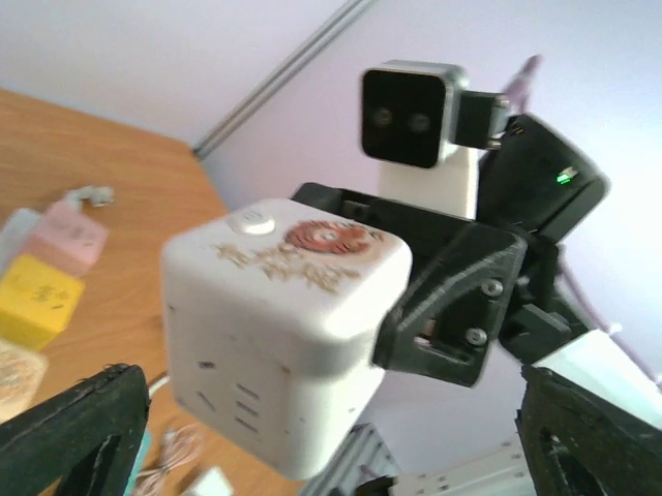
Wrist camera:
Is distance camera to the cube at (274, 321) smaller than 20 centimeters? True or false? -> true
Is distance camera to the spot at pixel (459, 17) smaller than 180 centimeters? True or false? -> true
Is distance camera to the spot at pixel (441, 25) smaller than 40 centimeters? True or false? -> false
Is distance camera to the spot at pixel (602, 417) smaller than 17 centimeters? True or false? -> true
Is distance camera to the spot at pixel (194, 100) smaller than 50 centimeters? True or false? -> false
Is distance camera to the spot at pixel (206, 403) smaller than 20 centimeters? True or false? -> true
